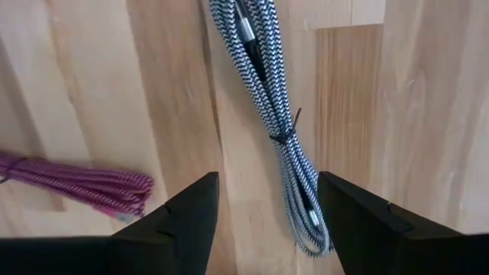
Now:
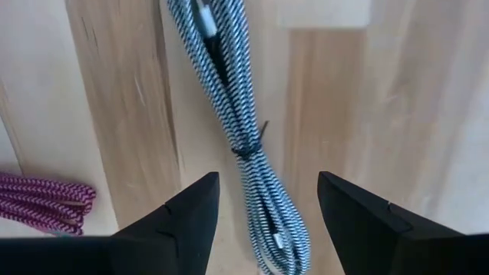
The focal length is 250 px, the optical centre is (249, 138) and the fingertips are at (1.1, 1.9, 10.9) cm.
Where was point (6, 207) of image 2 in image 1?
[85, 195]
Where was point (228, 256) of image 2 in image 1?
[267, 236]
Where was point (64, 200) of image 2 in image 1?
[128, 188]
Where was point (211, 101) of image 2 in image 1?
[251, 95]
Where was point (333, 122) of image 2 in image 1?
[358, 106]
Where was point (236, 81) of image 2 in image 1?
[272, 76]
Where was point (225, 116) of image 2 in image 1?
[263, 107]
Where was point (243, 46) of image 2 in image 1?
[277, 47]
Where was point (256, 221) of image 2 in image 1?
[293, 200]
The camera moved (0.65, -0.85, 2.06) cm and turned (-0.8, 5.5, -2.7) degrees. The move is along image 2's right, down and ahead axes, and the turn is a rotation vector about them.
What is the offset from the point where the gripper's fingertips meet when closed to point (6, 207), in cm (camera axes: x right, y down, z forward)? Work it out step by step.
In image 1: (85, 195)
Lens distortion: small
With the camera's turn undone = (85, 195) rotated by (0.8, -5.5, 2.7) degrees = (46, 186)
Shift in x = 46 - 6 = 40 px
Pixels from centre = 46 - 249 = -203 px
Depth = (focal length * move right - pixels from centre * move ahead) / shift = (250 * 0.65 - (-203) * 2.06) / 40 = (162.5 - (-418.18)) / 40 = 580.68 / 40 = 14.5 cm
Right of the camera: about -14.3 cm
Down from the camera: about 4.1 cm
Offset = (right, down, depth) - fingertips = (-14.3, 4.1, 14.5) - (1.1, 1.9, 10.9) = (-15.4, 2.2, 3.6) cm
Is that point where the fingertips would close? no
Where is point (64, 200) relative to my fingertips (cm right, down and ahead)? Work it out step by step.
In image 1: (128, 188)
Lens distortion: small
With the camera's turn undone = (128, 188) rotated by (0.8, -5.5, 2.7) degrees = (95, 180)
Shift in x = 95 - 64 = 31 px
Pixels from centre = 95 - 249 = -154 px
Depth = (focal length * move right - pixels from centre * move ahead) / shift = (250 * 0.65 - (-154) * 2.06) / 31 = (162.5 - (-317.24)) / 31 = 479.74 / 31 = 15.5 cm
Right of the camera: about -11.7 cm
Down from the camera: about 3.9 cm
Offset = (right, down, depth) - fingertips = (-11.7, 3.9, 15.5) - (1.1, 1.9, 10.9) = (-12.8, 2.0, 4.6) cm
Is that point where the fingertips would close? no
